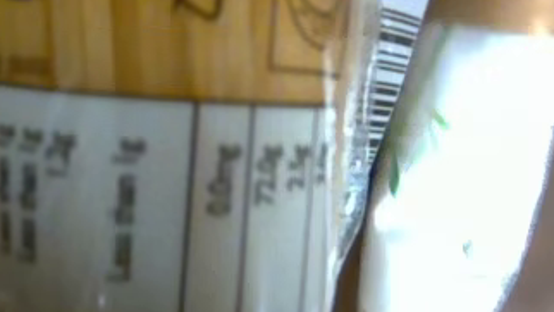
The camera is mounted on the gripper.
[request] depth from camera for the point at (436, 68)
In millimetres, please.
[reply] About 215 mm from the camera.
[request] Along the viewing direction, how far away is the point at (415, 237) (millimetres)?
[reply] That's 237 mm.
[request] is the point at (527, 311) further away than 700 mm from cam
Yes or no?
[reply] No
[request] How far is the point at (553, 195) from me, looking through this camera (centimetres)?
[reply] It's roughly 31.3 cm from the lens.
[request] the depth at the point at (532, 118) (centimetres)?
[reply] That's 23.2 cm.
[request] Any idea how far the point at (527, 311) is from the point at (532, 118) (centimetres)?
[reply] Around 14.2 cm, point to point.
